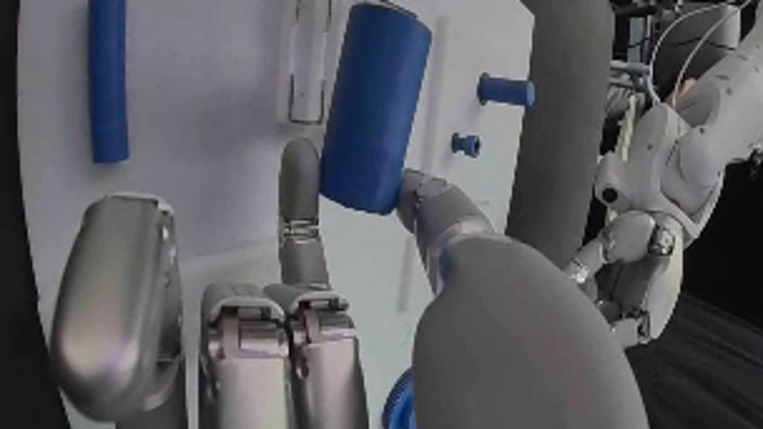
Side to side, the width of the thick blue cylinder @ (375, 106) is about 30 millimeters.
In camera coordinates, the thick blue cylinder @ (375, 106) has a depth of 114 millimeters.
